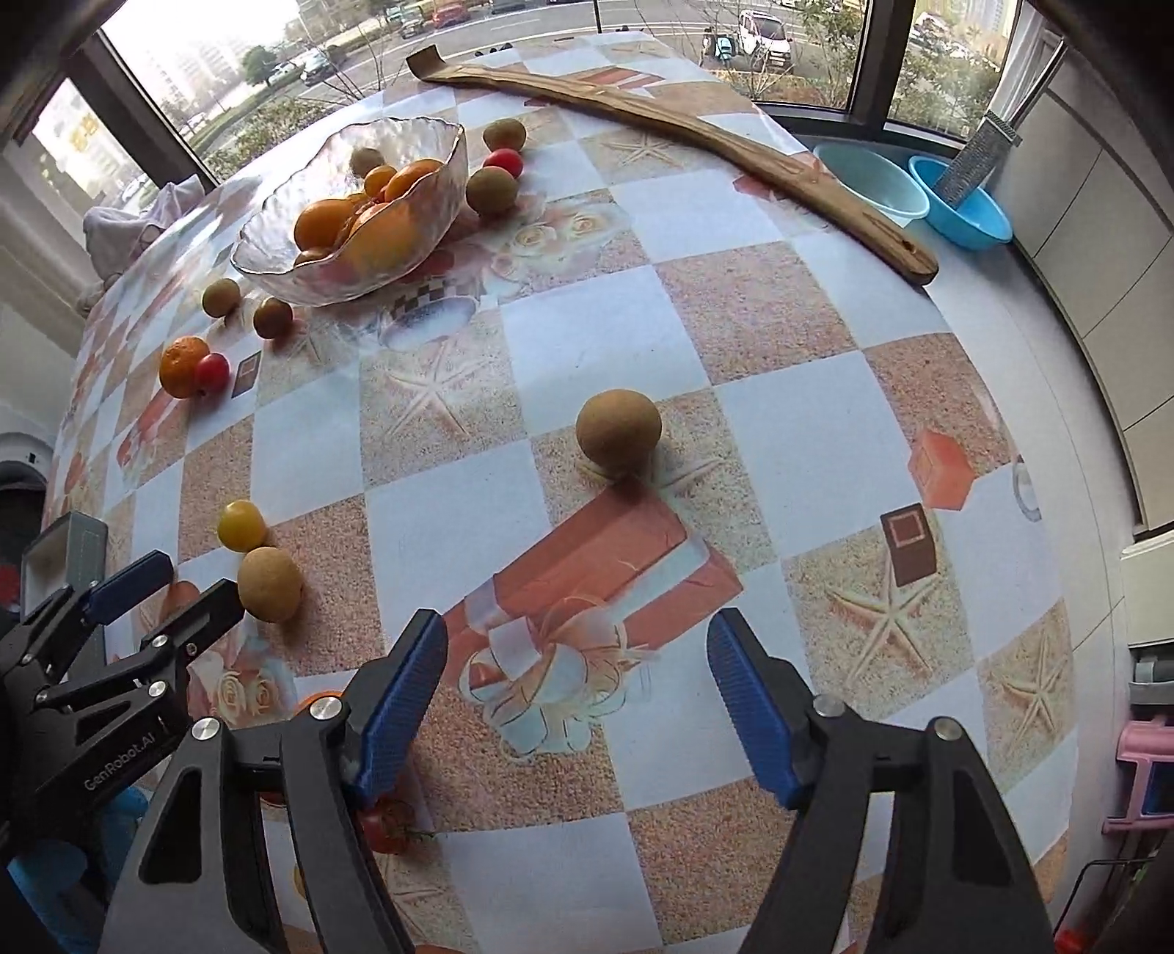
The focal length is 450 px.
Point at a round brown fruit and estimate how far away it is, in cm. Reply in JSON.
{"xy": [618, 434], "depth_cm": 12.9}
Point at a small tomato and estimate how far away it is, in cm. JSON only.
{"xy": [389, 822], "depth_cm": 10.8}
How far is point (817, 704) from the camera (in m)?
0.073
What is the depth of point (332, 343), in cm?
18.3
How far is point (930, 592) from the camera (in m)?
0.117
